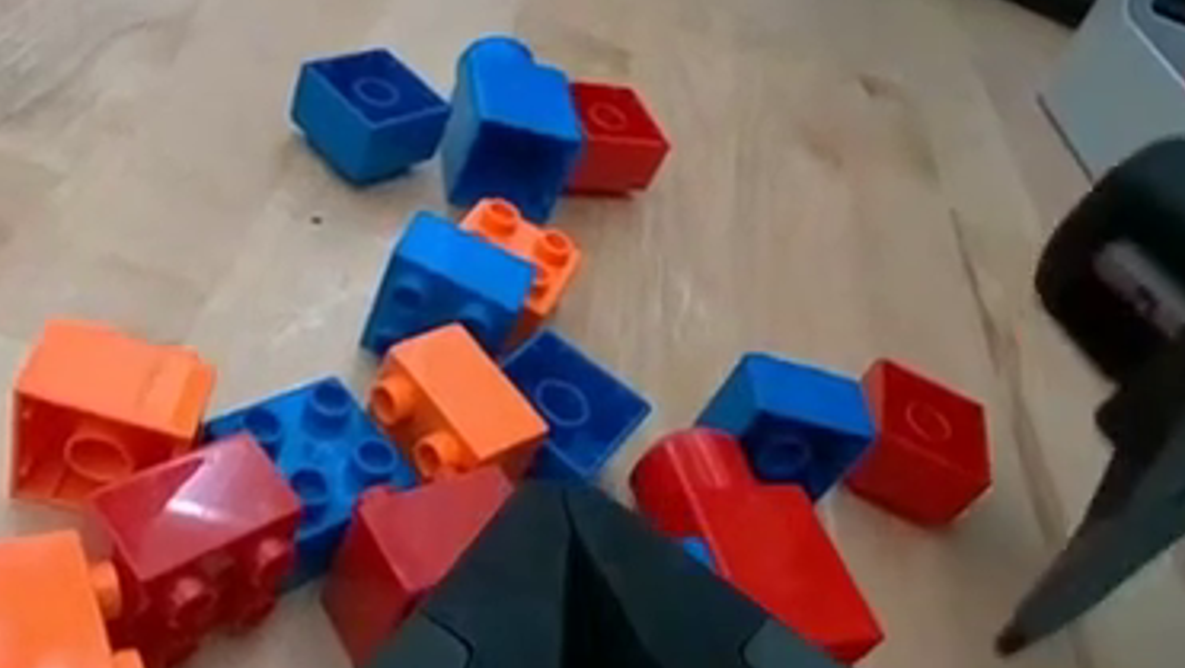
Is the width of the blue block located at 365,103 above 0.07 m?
no
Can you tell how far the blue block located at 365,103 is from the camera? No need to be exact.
about 11 in
